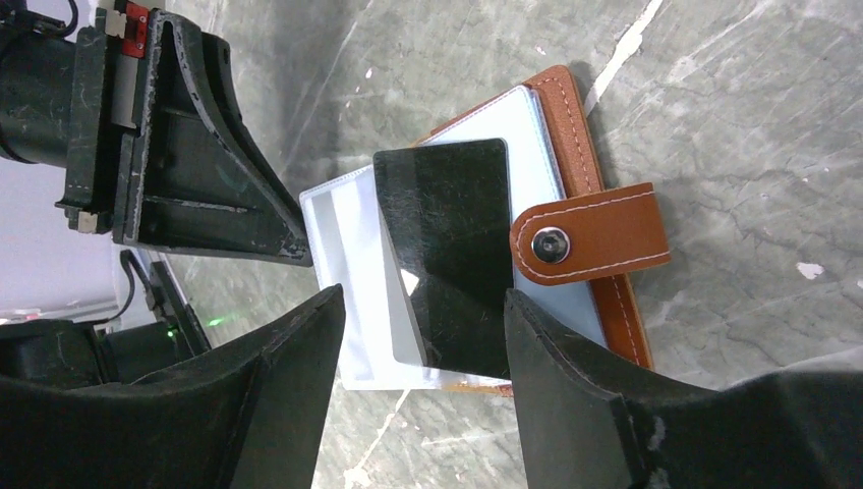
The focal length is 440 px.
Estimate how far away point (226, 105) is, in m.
0.222
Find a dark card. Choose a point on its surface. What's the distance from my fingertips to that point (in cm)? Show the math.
Where the fingertips would meet: at (422, 298), depth ~ 14.9 cm
Dark card: at (442, 182), depth ~ 15.8 cm
Ahead = object depth - fingertip depth = 15.8 - 14.9 = 0.9 cm
Right of the fingertips ~ 0.7 cm
Down from the fingertips ~ -4.0 cm
Distance = sqrt(ahead**2 + right**2 + down**2) = sqrt(0.9**2 + 0.7**2 + (-4.0)**2) = 4.2 cm
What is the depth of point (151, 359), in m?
0.415
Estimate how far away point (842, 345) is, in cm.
9.9
